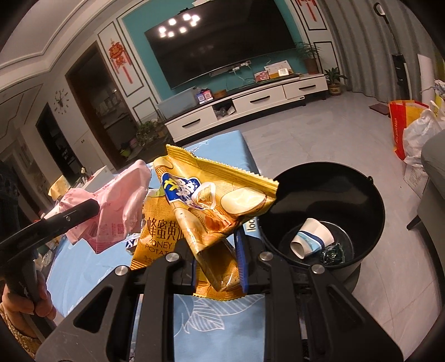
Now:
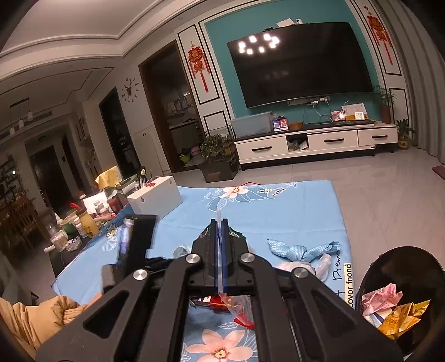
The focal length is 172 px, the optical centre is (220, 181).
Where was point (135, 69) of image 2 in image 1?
[63, 79]
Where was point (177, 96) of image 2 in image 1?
[106, 95]
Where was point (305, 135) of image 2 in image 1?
[230, 100]
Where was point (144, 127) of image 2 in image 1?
[81, 134]
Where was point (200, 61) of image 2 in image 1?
[121, 55]
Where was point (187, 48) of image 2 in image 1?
[108, 46]
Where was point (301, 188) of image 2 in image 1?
[212, 142]
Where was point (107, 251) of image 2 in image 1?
[73, 247]
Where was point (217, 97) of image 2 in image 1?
[142, 85]
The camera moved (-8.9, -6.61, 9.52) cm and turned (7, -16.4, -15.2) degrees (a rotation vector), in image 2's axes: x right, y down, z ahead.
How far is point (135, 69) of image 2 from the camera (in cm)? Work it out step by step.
Same point in image 1: (63, 79)
Lens distortion: too large to triangulate
Depth by eye ≈ 231.6 cm
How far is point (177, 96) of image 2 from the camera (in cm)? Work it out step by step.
Same point in image 1: (106, 95)
Lens distortion: too large to triangulate
Depth by eye ≈ 318.6 cm
